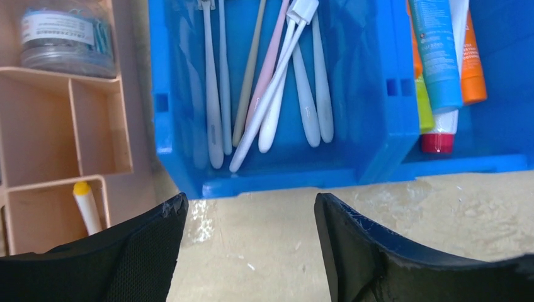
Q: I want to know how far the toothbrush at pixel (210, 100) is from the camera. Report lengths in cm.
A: ~25.9 cm
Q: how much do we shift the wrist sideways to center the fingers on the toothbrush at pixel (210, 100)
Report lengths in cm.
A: 5.0 cm to the left
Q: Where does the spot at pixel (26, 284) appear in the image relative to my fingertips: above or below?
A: below
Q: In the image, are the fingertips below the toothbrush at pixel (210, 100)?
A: yes
